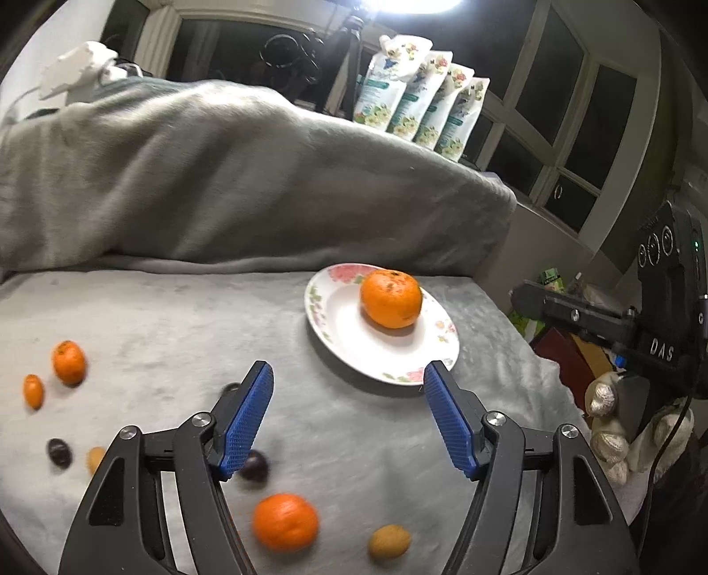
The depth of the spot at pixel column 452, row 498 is 0.17m.
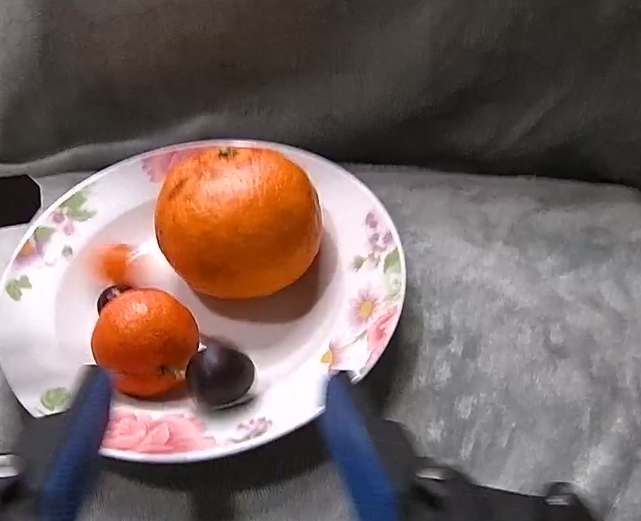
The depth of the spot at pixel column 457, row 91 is 0.25m.
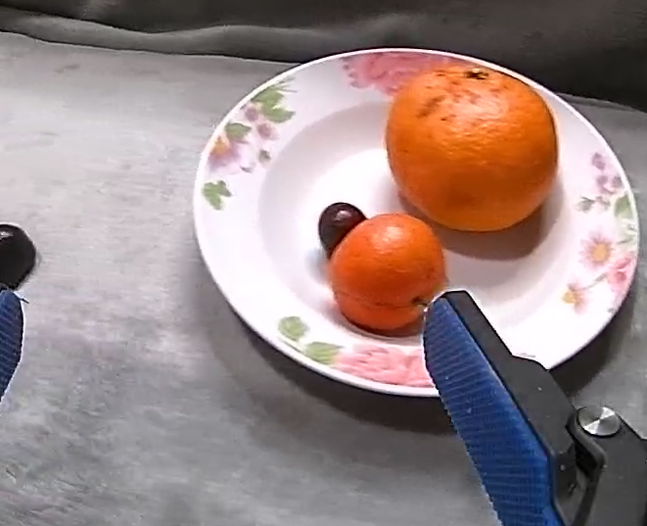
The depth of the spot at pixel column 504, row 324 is 0.21m.
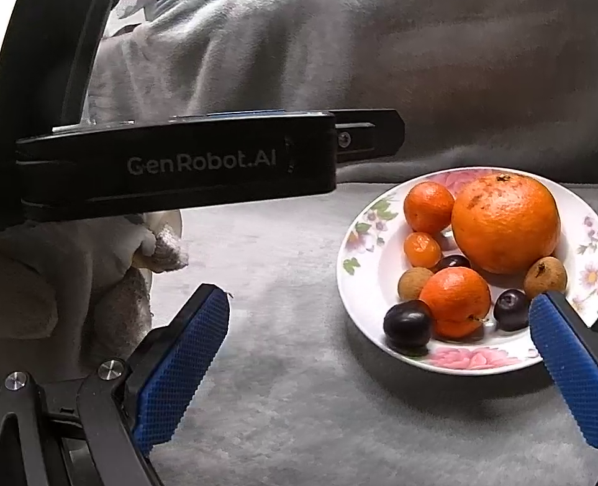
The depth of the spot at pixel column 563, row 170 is 0.27m.
